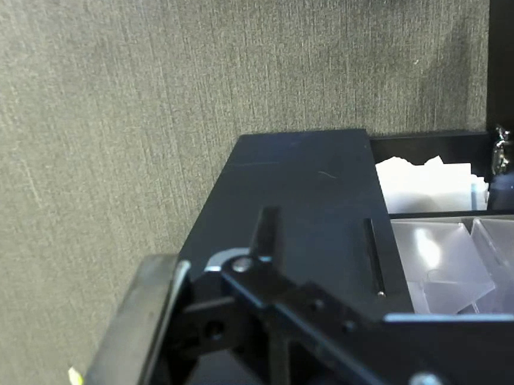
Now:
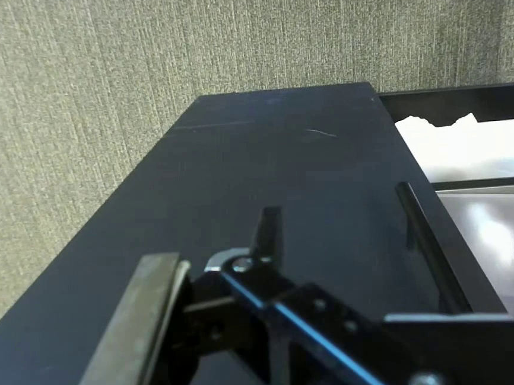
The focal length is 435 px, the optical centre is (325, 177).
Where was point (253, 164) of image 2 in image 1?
[283, 197]
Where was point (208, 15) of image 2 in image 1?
[248, 73]
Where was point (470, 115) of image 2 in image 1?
[438, 158]
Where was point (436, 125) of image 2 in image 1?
[413, 164]
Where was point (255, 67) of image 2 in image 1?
[281, 111]
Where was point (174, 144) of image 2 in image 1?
[229, 178]
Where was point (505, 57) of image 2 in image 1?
[472, 109]
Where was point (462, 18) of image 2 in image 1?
[438, 79]
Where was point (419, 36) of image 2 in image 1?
[406, 92]
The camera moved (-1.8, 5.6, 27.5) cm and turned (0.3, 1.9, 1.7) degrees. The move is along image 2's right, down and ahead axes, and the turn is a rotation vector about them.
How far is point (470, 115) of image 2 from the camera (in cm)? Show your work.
Same point in image 1: (438, 158)
Lens distortion: small
Without the rotation = (438, 158) rotated by (-0.3, -1.9, -1.7) degrees = (422, 157)
Disparity in x = 422 - 470 = -48 px
Pixels from centre = 422 - 325 = 97 px
Depth = (focal length * move right - pixels from centre * move ahead) / disparity = (435 * (-1.8) - 97 * 27.5) / (-48) = (-783 - 2667.5) / (-48) = -3450.5 / (-48) = 71.9 cm
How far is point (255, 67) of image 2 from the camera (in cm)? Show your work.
Same point in image 1: (281, 111)
Lens distortion: small
Without the rotation = (281, 111) rotated by (-0.3, -1.9, -1.7) degrees = (264, 115)
Disparity in y = 115 - 67 = 48 px
Pixels from centre = 115 - 177 = -62 px
Depth = (focal length * move down - pixels from centre * move ahead) / disparity = (435 * 5.6 - (-62) * 27.5) / 48 = (2436 - (-1705)) / 48 = 4141 / 48 = 86.3 cm
